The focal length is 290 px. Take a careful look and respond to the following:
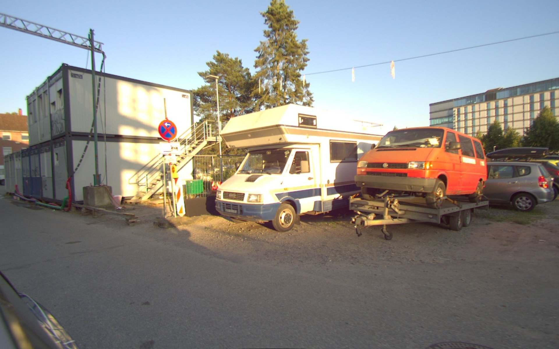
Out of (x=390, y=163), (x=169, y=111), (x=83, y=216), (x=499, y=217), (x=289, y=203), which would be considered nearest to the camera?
(x=390, y=163)

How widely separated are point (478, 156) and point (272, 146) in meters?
5.62

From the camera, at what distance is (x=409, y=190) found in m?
6.05

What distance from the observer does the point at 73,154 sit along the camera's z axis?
39.4 ft

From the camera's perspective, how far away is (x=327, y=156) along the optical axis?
7.59 metres

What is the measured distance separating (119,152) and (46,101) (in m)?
4.68

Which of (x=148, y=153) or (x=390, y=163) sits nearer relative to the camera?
(x=390, y=163)

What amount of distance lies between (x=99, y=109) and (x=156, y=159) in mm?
3320

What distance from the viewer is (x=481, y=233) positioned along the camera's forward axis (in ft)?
21.7

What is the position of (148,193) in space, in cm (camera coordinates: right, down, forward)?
(-585, 90, 1345)

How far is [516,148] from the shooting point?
11717 millimetres

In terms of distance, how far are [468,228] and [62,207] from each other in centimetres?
1454

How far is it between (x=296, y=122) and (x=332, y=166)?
1766 mm

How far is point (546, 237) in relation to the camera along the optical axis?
20.2 ft

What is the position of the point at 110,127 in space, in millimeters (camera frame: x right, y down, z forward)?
(-7420, -2028, 13066)

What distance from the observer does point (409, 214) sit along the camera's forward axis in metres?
6.24

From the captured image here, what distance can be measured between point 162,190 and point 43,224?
228 inches

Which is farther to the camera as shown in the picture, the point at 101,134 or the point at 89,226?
the point at 101,134

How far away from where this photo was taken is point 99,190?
427 inches

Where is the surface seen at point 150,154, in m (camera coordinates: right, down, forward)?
(-6.22, -0.90, 14.46)

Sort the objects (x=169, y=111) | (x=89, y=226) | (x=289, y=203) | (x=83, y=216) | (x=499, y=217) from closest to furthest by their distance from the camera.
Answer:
(x=289, y=203) → (x=499, y=217) → (x=89, y=226) → (x=83, y=216) → (x=169, y=111)

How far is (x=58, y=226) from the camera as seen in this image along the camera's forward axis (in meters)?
8.96
